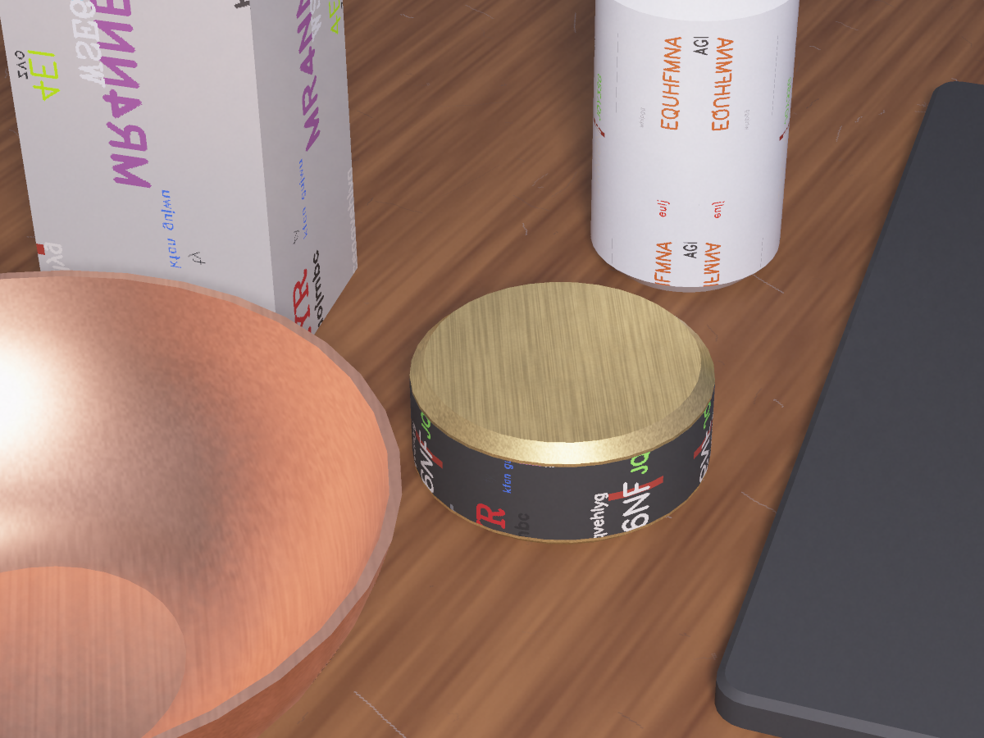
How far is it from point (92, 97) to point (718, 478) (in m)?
0.21

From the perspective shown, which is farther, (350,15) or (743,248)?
(350,15)

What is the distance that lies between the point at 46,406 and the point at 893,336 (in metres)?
0.25

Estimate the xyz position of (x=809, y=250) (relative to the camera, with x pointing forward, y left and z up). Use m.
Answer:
(0.702, -0.104, 0.039)

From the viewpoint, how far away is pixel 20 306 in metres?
0.58

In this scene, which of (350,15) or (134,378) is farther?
(350,15)

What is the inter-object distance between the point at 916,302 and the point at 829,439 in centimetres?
7.7

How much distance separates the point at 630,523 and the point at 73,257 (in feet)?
0.62

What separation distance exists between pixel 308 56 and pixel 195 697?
195 millimetres

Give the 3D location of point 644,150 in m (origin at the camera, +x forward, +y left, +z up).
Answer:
(0.650, -0.046, 0.067)

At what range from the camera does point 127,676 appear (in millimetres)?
536

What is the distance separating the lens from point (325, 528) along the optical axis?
54.1 cm

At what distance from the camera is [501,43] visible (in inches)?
32.46

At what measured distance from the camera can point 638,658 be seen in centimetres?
54.6

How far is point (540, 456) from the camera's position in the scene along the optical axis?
0.56m

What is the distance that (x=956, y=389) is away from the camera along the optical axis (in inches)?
24.33

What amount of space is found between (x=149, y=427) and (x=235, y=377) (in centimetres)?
3.0

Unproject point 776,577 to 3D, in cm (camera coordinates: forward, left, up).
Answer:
(55.2, -7.4, -5.4)

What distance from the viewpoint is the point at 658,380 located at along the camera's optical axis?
584 millimetres

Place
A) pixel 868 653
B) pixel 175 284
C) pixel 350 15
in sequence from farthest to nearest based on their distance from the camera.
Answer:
pixel 350 15 > pixel 175 284 > pixel 868 653

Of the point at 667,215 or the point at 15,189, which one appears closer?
the point at 667,215

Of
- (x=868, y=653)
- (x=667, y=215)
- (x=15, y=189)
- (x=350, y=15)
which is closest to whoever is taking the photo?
(x=868, y=653)

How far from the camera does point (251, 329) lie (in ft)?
1.86
